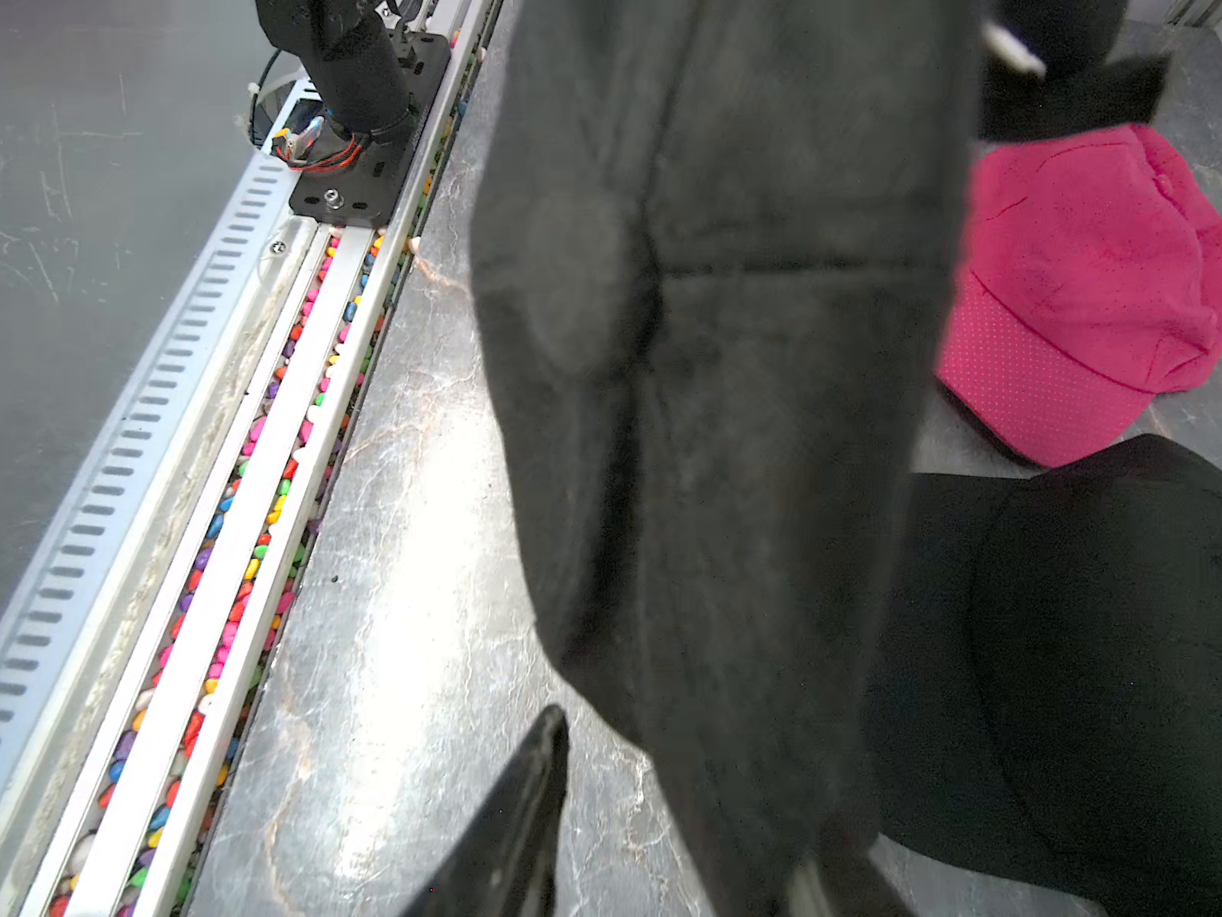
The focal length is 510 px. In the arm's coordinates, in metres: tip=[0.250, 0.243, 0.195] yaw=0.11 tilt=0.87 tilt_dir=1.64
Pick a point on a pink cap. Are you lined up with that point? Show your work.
Pink cap: pixel (1098, 307)
Going straight down, the gripper lands at: (634, 704)
Offset right in the picture ≈ 0.281 m
Offset up in the picture ≈ 0.209 m
Picture right, in the arm's axes = (cos(yaw), sin(yaw)) = (cos(0.11), sin(0.11)) = (0.994, 0.110)
Picture up, in the arm's axes = (-sin(yaw), cos(yaw)) = (-0.110, 0.994)
Move = offset right · picture right + offset up · picture up = 0.281 · (0.994, 0.110) + 0.209 · (-0.110, 0.994) = (0.256, 0.239) m
New position = tip + move = (0.250, 0.243) + (0.256, 0.239) = (0.506, 0.482) m
Length of the move = √(0.256² + 0.239²) = 0.350 m
Lined up (within 0.02 m)? 0.350 ≥ 0.02, so no
